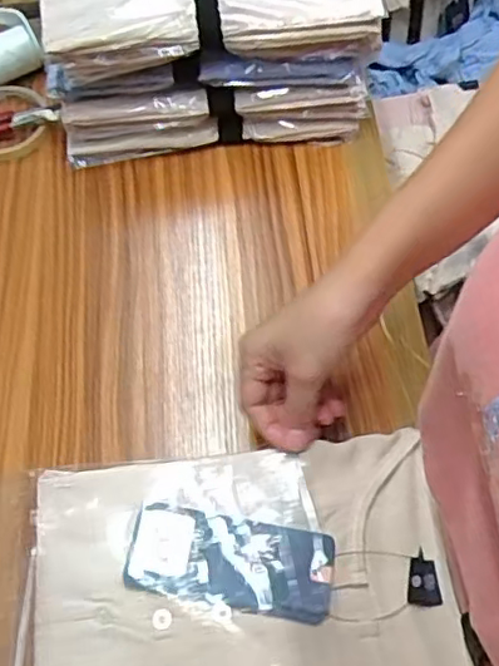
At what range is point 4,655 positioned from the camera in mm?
428

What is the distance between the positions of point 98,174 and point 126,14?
5.56 inches

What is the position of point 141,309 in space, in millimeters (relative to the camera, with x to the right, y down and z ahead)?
(-86, -20, 552)

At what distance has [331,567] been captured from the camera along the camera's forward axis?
43.2 centimetres

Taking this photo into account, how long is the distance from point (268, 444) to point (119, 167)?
28.4 centimetres

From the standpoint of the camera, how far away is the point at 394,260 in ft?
1.352

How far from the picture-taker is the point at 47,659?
41.5 centimetres

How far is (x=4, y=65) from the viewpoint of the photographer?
636 mm

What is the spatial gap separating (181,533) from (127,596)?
0.047 metres

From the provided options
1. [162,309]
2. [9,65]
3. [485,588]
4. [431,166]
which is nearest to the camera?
[485,588]

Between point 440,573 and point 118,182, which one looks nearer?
point 440,573

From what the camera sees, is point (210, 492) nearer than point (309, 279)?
Yes

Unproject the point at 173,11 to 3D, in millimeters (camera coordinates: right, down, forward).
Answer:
(-57, -241, 510)

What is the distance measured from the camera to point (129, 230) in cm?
58.6

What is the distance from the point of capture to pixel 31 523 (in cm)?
44.7

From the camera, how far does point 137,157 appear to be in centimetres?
60.3

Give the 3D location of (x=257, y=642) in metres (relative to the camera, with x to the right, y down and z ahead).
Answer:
(0.004, 0.178, 0.417)

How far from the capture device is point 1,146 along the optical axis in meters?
0.615

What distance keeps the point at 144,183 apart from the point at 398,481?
0.325 meters

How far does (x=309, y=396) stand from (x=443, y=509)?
10.0cm

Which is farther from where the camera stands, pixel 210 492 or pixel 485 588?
pixel 210 492

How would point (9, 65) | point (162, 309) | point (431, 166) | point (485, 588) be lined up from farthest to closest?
point (9, 65) → point (162, 309) → point (431, 166) → point (485, 588)

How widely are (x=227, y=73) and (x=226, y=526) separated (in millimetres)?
348
